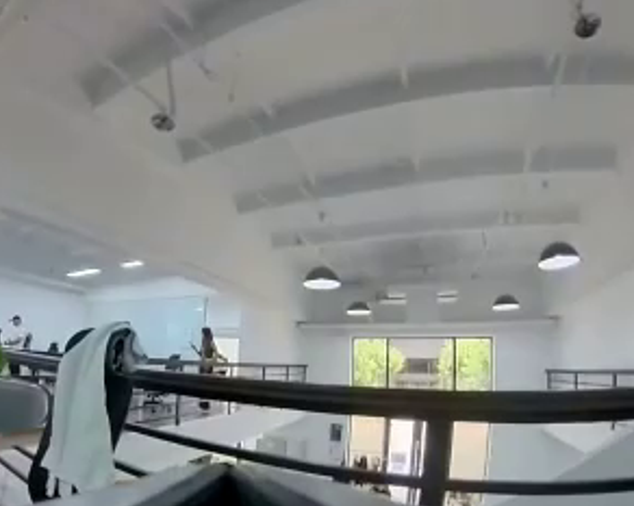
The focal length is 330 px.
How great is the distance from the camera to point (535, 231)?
566.5 centimetres

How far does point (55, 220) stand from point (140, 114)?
1.524 meters

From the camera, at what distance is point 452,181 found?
474.6cm

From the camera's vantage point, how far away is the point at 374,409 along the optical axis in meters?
0.788

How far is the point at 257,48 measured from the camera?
2.921 meters

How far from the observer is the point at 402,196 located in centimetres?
531.5

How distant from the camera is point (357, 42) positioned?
2972 mm

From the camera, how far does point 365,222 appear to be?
6.166 m

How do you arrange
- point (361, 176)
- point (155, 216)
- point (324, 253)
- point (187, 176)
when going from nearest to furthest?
point (155, 216) → point (187, 176) → point (361, 176) → point (324, 253)

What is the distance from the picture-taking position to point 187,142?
404.7cm

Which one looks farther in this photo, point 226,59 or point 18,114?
point 226,59

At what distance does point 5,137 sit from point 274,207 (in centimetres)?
385.1

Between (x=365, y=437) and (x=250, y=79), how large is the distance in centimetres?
700.4

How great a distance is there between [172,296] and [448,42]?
17.533 ft

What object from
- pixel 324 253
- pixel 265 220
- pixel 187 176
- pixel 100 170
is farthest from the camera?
pixel 324 253

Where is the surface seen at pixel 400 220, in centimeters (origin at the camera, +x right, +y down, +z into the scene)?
(149.8, -59.3, 603.3)

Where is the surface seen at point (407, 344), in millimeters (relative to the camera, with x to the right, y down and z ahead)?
(1841, 1768, 6456)

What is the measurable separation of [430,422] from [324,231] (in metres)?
5.583

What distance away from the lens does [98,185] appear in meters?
2.984

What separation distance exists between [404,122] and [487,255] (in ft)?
11.751

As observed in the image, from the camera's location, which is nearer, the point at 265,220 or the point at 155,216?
the point at 155,216

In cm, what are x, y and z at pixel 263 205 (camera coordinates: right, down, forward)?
(-85.1, -79.4, 536.0)

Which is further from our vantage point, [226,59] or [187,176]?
[187,176]
